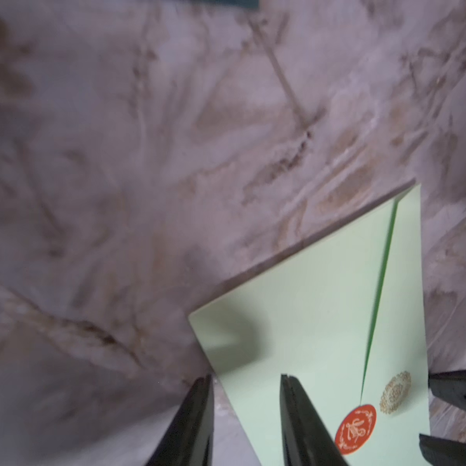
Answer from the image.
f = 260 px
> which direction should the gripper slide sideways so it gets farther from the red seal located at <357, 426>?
Left
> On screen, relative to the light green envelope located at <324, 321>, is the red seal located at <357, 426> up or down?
Down
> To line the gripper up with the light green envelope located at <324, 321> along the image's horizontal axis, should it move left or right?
Right
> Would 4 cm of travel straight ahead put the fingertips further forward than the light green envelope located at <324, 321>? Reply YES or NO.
YES
